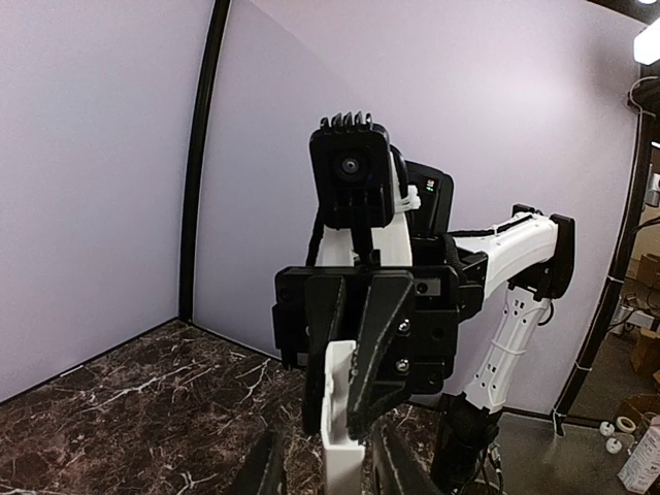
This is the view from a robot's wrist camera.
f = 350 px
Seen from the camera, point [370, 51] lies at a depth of 0.68 metres.
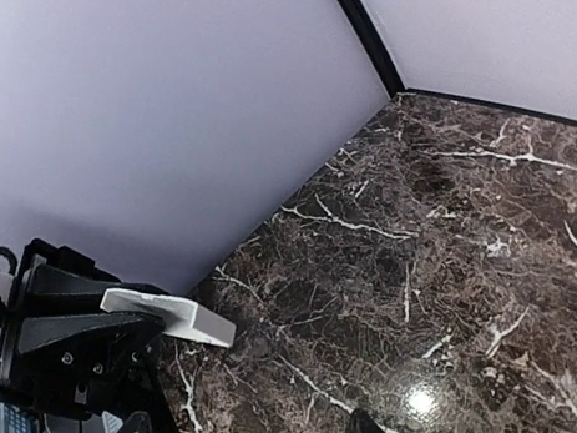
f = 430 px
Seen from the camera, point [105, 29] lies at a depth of 0.58 metres.
